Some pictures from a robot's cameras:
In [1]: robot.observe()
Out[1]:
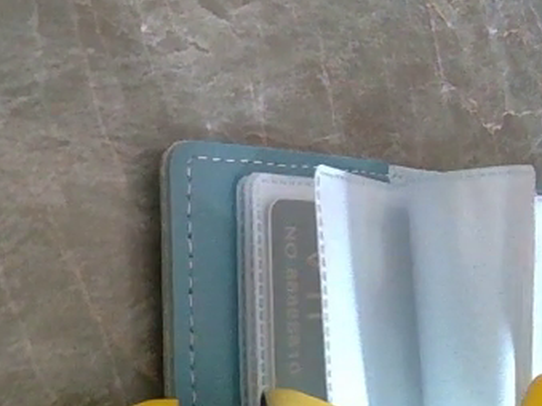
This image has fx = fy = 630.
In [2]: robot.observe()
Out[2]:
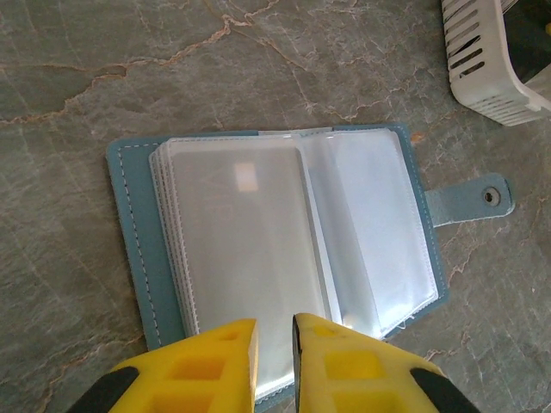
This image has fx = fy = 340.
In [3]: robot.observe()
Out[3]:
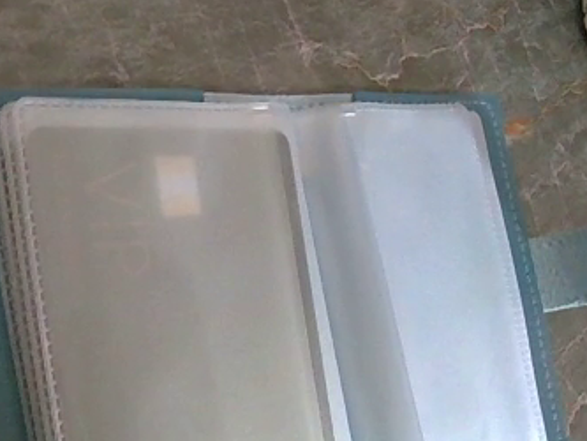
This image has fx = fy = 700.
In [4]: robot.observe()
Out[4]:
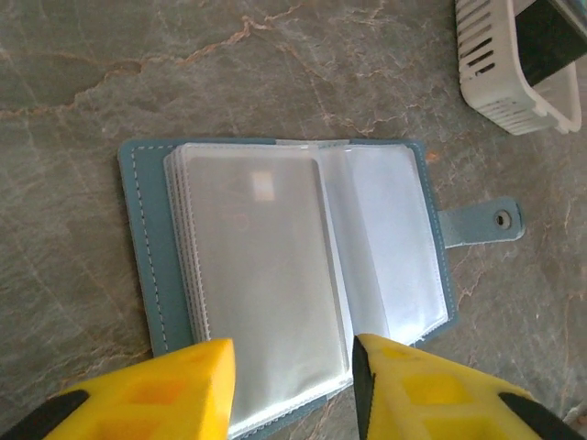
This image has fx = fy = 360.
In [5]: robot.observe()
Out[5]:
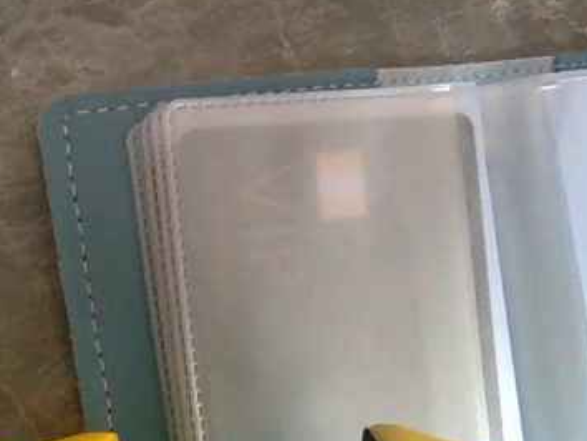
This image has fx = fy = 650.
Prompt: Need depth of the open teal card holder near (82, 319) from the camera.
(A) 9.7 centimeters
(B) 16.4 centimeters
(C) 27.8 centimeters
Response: A

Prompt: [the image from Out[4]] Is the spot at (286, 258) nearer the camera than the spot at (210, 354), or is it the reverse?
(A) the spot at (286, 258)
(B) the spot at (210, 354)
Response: B

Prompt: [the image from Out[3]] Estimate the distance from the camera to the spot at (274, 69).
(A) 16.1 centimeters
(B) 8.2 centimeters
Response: A

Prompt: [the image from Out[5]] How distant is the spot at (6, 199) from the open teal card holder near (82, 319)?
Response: 2.2 centimeters

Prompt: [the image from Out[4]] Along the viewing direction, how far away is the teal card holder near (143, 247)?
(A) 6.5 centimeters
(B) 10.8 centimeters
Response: B

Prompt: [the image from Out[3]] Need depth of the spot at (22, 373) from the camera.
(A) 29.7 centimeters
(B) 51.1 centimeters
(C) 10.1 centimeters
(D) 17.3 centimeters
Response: C

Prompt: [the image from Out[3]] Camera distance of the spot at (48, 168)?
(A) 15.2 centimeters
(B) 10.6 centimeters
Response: B

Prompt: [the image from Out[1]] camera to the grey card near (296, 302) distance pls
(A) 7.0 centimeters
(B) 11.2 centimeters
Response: B

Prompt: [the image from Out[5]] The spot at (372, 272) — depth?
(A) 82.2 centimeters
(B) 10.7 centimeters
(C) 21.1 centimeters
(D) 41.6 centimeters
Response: B

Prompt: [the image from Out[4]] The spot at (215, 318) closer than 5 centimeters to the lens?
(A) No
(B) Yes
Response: A

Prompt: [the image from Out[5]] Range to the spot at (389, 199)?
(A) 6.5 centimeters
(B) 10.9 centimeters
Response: B

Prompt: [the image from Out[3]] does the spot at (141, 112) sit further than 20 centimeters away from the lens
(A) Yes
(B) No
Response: B

